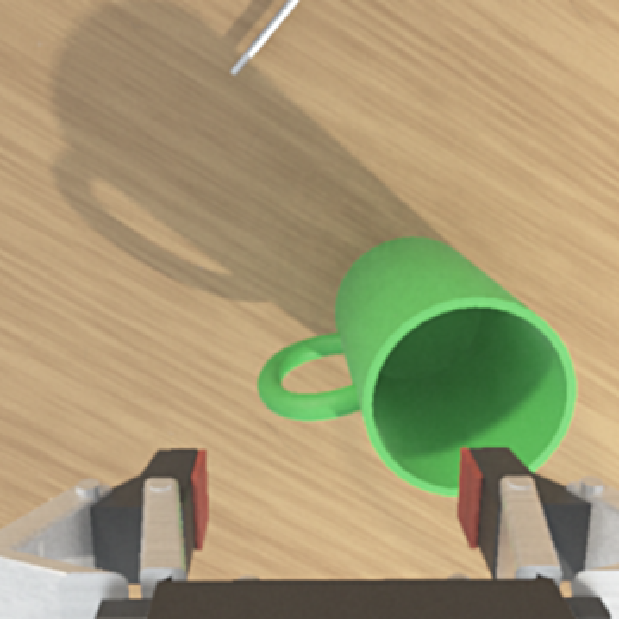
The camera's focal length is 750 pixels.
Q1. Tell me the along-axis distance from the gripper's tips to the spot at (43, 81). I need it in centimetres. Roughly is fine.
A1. Around 17 cm to go.

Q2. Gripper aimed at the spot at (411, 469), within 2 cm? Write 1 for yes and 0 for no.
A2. 0

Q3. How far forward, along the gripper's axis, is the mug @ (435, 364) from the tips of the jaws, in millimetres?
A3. That'd be 171 mm.

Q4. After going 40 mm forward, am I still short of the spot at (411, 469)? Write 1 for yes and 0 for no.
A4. 1

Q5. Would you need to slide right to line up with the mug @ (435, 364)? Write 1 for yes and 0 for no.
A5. 1

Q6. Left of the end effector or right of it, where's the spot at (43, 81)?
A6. Should be left.

